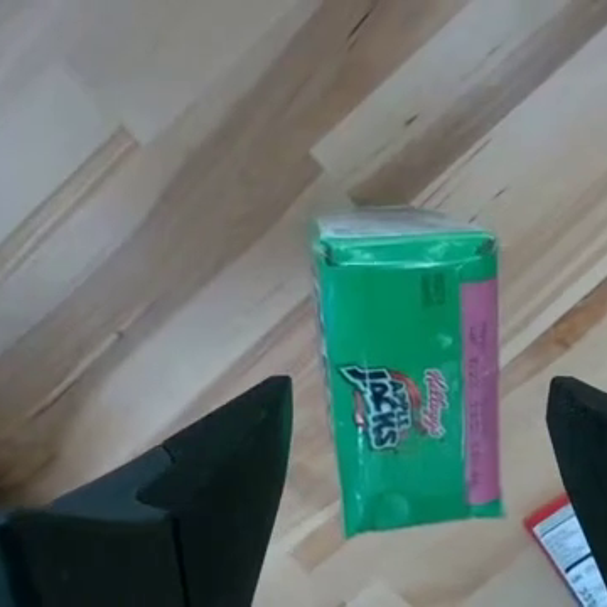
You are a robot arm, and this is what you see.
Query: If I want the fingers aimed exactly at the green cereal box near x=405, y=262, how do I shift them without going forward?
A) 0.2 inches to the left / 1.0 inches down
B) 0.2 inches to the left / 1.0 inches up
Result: B) 0.2 inches to the left / 1.0 inches up
